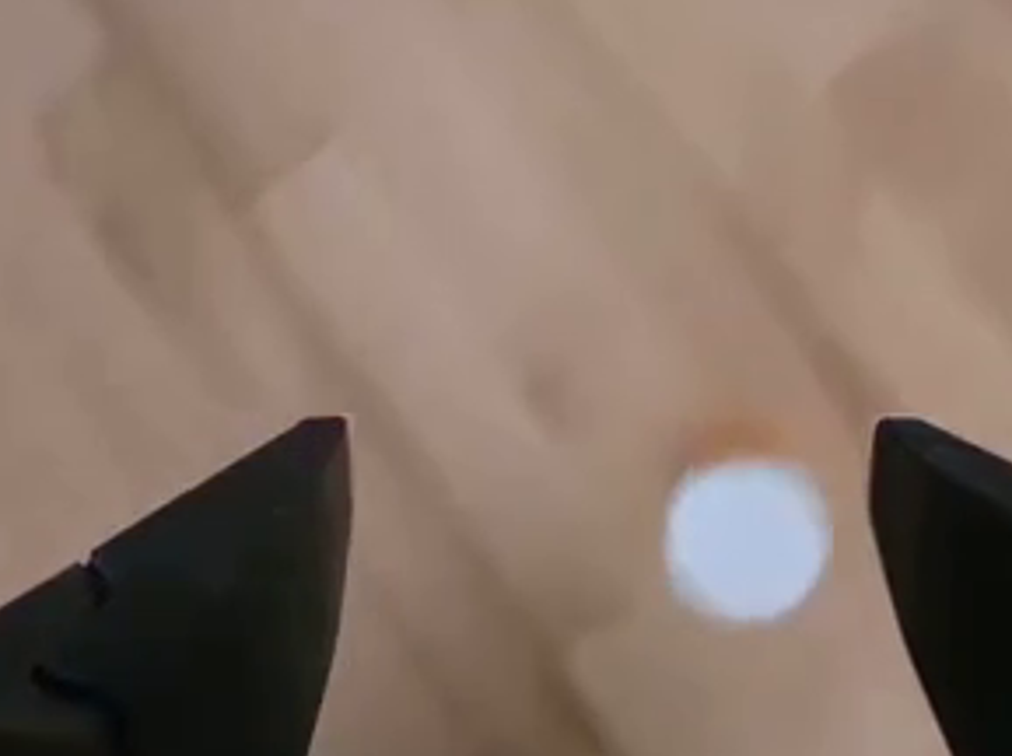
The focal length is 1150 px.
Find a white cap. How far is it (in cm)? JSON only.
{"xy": [747, 516], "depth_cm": 31.7}
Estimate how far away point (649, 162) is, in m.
0.383
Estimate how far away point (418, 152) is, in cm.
39.3
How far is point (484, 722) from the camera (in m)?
0.399
